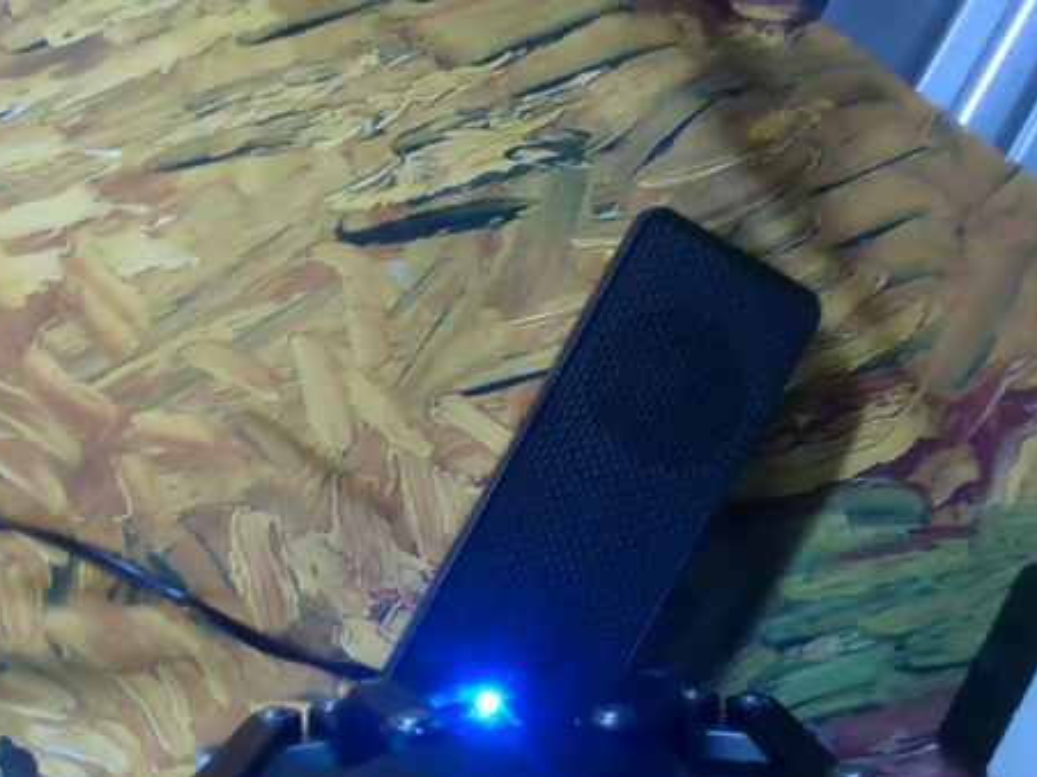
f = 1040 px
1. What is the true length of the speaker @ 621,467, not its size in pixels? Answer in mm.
Roughly 133 mm.
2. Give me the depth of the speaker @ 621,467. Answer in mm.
Close to 278 mm.
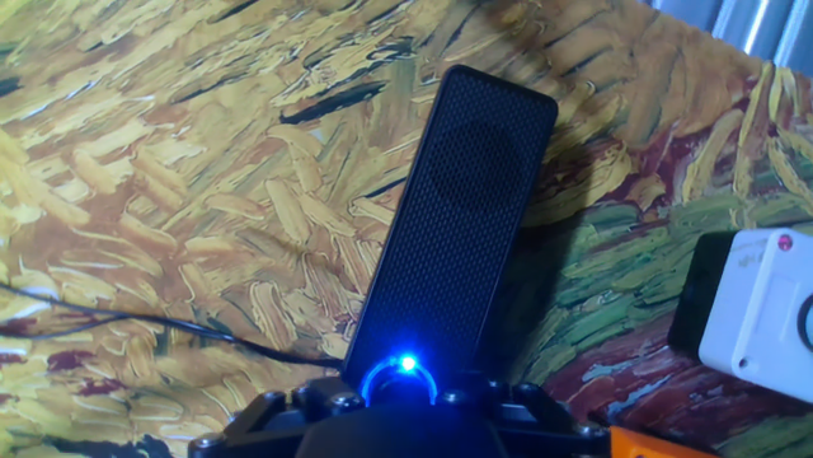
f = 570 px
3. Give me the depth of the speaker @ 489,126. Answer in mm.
Close to 270 mm.
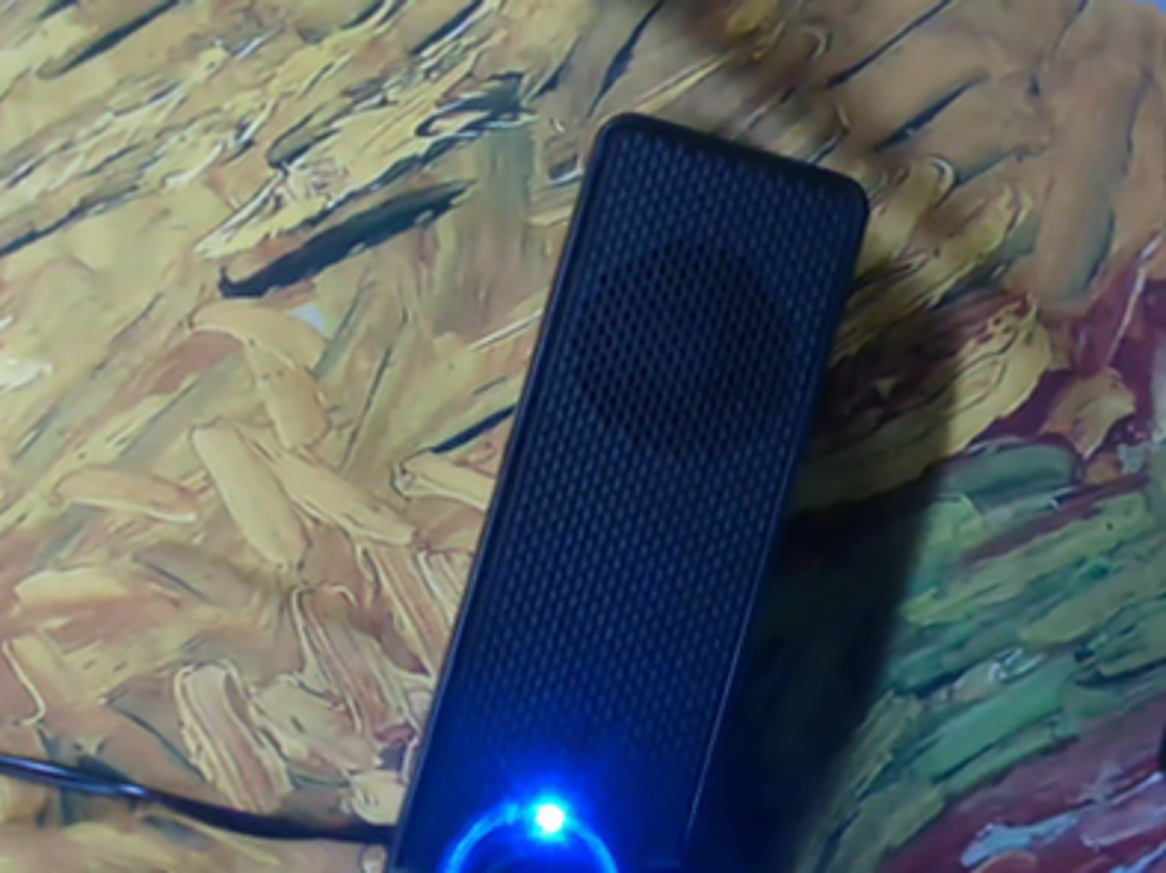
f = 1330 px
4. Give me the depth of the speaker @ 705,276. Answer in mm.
Close to 269 mm.
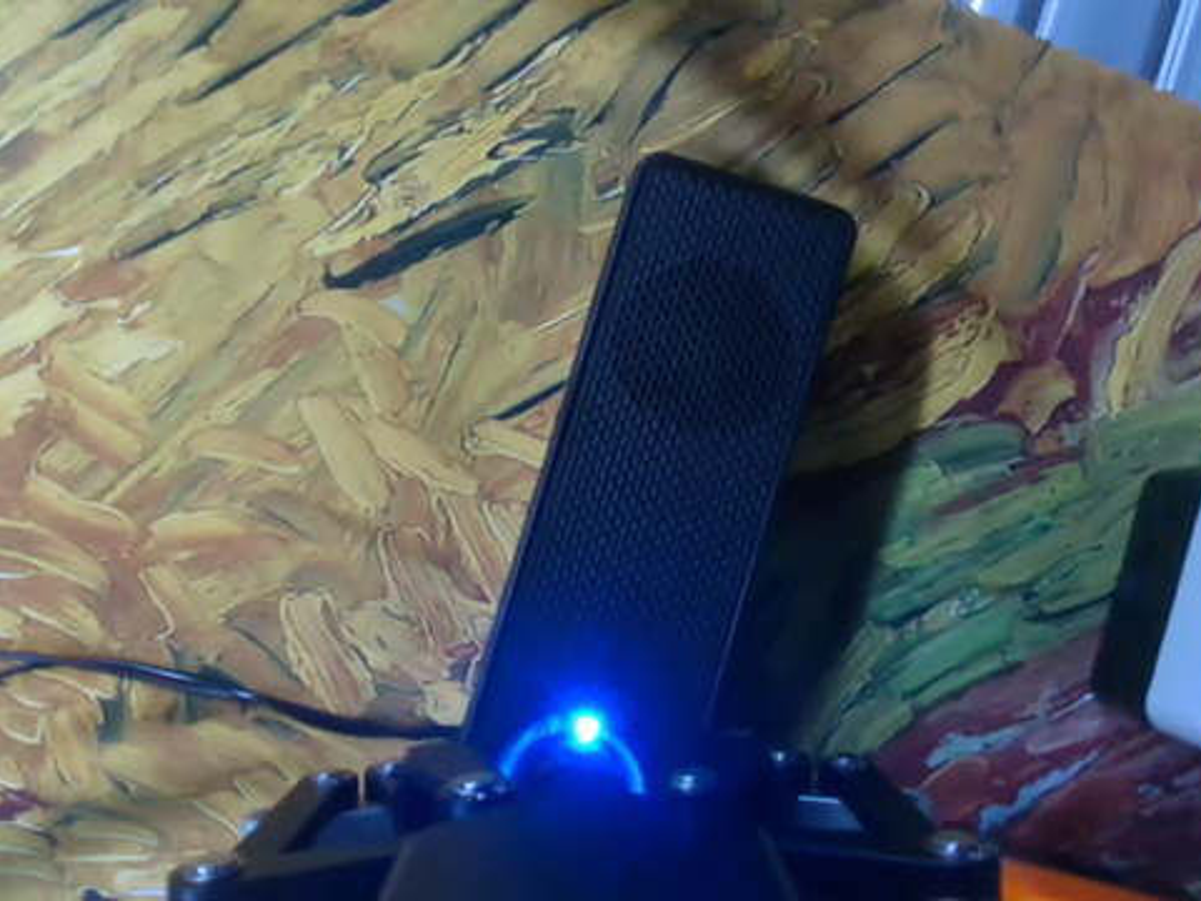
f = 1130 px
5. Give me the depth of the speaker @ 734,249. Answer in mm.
Close to 278 mm.
